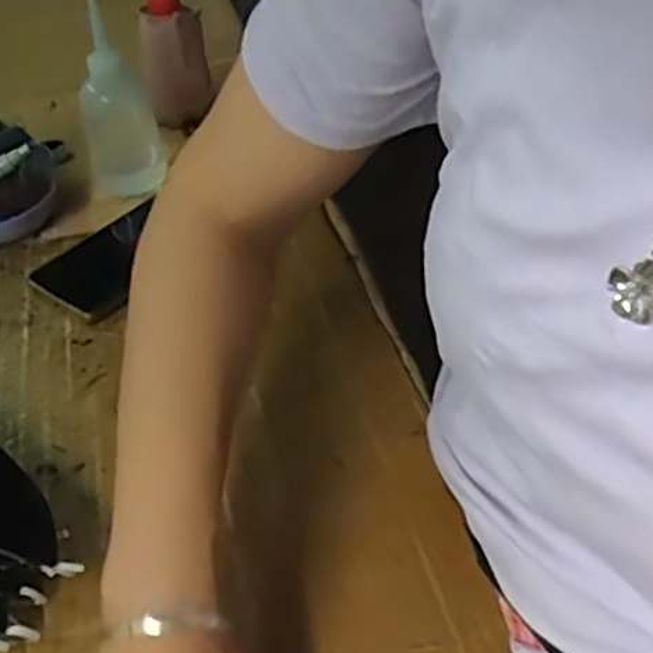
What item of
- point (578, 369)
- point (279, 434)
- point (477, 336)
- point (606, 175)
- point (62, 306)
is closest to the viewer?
point (606, 175)

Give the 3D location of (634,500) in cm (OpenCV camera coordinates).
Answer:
(8.7, 5.0, 23.6)

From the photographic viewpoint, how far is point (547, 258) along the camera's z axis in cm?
23.7

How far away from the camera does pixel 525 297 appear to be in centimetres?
24.9

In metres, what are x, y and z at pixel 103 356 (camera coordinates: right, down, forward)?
(-0.152, 0.021, 0.539)

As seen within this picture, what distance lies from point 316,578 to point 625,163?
28.2 centimetres

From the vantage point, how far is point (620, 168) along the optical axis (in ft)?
0.69

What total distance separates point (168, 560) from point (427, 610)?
0.14 m

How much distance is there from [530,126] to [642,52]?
3.7 cm

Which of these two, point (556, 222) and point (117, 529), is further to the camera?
point (117, 529)

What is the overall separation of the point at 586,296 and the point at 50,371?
1.299 feet

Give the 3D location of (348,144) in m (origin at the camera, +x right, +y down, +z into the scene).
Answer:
(0.009, -0.078, 0.346)

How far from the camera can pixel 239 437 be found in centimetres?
48.4

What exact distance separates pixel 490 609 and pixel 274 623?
10.6cm

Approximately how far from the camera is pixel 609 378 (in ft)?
0.76

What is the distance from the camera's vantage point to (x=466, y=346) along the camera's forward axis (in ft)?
0.93

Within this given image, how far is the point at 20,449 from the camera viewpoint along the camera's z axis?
482 millimetres

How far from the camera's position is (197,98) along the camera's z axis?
2.682 ft

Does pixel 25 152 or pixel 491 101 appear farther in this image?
pixel 25 152

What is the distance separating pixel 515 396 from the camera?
0.27m

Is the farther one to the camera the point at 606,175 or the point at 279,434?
the point at 279,434

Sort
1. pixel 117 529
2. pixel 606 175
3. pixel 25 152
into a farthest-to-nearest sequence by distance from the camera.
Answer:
pixel 25 152
pixel 117 529
pixel 606 175

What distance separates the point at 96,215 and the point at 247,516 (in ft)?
1.11
